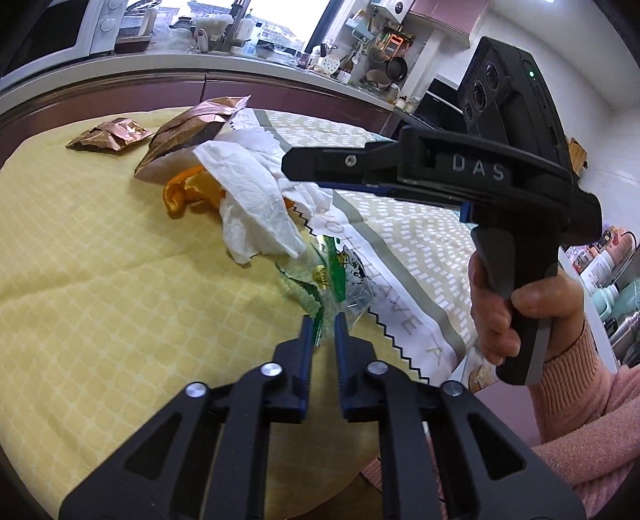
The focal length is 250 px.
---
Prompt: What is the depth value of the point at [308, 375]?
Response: That's 8.2cm.

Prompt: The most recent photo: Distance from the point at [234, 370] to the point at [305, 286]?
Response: 6.2cm or so.

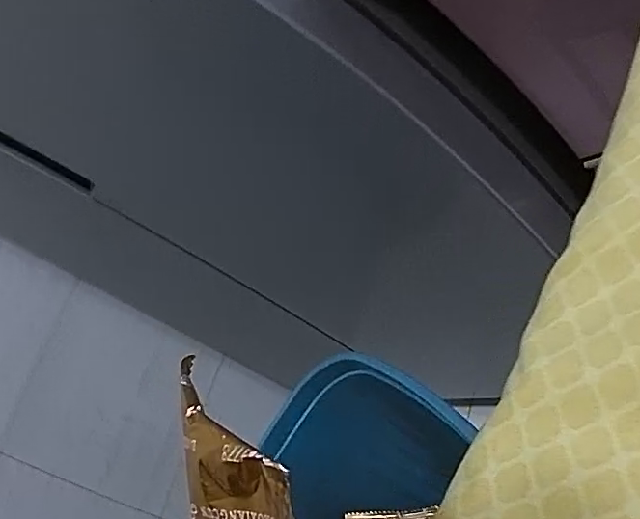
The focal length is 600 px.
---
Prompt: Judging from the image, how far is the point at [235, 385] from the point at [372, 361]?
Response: They're about 116.4cm apart.

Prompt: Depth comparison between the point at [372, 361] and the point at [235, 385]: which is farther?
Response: Probably the point at [235, 385].

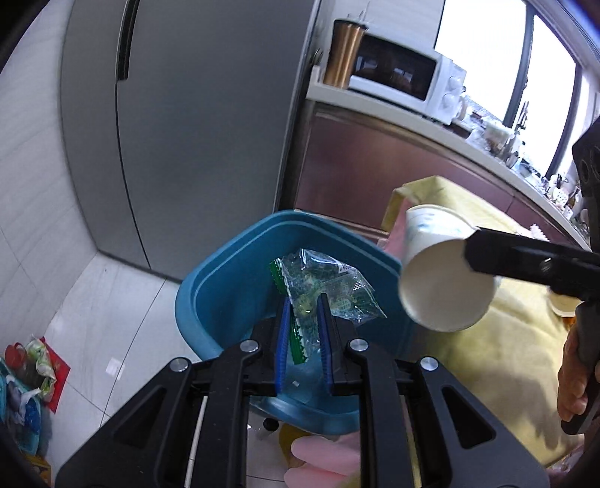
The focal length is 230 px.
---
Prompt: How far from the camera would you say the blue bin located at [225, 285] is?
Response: Estimated at 22.0cm.

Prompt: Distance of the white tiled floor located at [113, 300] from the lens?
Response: Close to 74.3cm.

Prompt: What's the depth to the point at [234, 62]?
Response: It's about 35.8cm away.

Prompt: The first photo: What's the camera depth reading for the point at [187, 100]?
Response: Its depth is about 48.1cm.

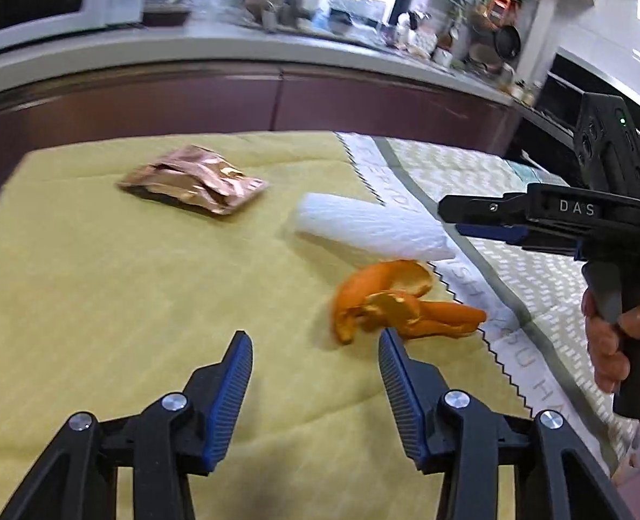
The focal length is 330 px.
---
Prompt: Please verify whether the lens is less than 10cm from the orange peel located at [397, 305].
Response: No

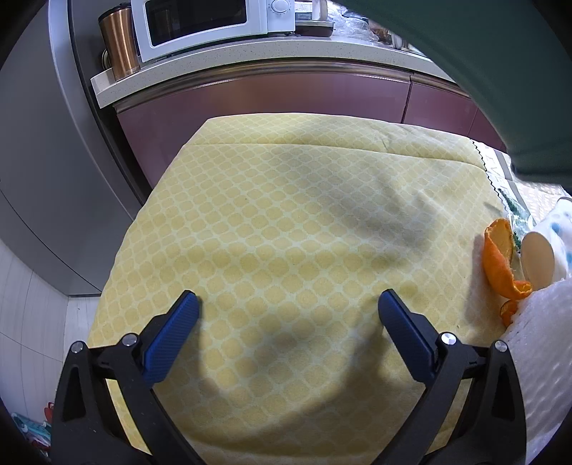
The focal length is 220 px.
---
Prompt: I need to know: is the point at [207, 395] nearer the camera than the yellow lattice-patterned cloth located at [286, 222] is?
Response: Yes

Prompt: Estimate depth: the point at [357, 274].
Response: The point at [357, 274] sits about 12.1cm away.

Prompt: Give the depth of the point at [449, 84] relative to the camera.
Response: 39.0cm.

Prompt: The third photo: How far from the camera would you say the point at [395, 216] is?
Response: That's 47.4cm.

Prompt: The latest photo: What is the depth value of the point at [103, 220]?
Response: Roughly 45.3cm.

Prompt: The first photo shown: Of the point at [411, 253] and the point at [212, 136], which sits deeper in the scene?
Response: The point at [411, 253] sits farther back.

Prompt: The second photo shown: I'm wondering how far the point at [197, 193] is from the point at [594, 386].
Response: Roughly 69.0cm in a straight line.

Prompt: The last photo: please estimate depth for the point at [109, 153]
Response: 37.5cm, roughly.

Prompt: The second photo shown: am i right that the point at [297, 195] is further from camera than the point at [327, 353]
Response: No

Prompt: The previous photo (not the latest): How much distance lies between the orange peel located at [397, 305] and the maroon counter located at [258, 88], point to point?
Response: About 56.6cm apart.

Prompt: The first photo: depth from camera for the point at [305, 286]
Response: 14.0cm or so.

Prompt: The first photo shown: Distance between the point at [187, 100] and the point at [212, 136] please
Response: Close to 54.4cm.

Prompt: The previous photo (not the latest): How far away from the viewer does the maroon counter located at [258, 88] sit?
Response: The camera is 58.5cm from the maroon counter located at [258, 88].

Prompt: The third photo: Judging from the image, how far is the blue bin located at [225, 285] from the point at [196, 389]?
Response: Looks like 16.3cm.

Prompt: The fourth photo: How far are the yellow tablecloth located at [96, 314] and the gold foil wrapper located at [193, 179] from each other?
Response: Just about 13.1cm.

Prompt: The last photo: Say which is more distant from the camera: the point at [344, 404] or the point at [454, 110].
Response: Farther: the point at [454, 110]

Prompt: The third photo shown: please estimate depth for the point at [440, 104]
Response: 57.5cm from the camera.

